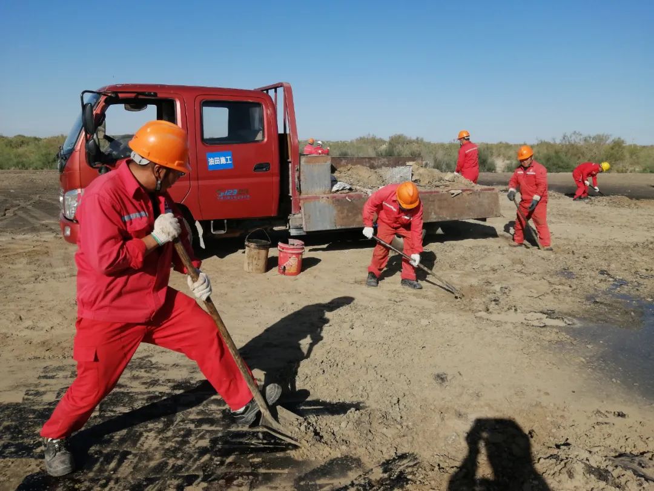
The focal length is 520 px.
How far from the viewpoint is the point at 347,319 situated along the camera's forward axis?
17.3 ft

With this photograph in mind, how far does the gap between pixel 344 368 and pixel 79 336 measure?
6.99 feet

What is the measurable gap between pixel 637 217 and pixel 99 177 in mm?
11870

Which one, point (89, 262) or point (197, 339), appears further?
point (197, 339)

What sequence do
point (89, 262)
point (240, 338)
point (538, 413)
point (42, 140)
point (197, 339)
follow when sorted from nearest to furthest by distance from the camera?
point (89, 262)
point (197, 339)
point (538, 413)
point (240, 338)
point (42, 140)

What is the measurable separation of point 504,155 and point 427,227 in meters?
26.3

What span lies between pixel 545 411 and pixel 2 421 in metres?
3.60

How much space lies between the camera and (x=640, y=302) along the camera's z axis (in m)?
6.04

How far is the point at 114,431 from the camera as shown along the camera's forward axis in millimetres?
3279

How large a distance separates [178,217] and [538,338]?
354cm

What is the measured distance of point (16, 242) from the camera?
26.6ft

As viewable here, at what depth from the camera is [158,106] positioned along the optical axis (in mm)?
6688

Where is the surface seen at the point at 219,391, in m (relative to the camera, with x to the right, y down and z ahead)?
(-0.65, 0.88, 3.16)

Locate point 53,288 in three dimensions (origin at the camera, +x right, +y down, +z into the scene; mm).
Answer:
(-3133, 489, 5980)

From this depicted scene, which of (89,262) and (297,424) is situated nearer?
(89,262)

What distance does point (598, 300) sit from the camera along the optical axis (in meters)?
6.05

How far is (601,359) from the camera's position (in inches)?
178

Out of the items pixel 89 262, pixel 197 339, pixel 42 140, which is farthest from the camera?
pixel 42 140

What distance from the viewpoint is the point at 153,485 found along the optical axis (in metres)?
2.82

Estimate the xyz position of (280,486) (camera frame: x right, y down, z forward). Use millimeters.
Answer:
(-254, 1304, 2828)

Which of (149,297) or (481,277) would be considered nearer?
(149,297)

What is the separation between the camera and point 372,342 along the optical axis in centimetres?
470

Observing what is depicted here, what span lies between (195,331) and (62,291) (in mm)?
3608
